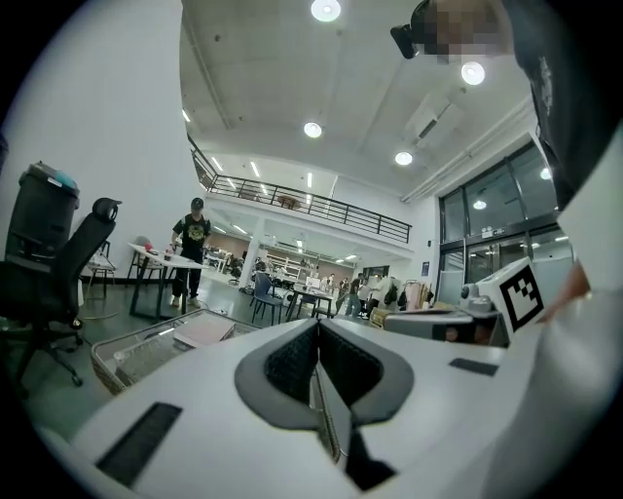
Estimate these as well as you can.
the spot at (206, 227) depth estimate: 6.4ft
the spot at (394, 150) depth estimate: 14.0ft
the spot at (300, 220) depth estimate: 14.8ft
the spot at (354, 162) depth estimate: 16.3ft
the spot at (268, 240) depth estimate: 14.9ft
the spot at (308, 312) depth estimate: 11.5ft
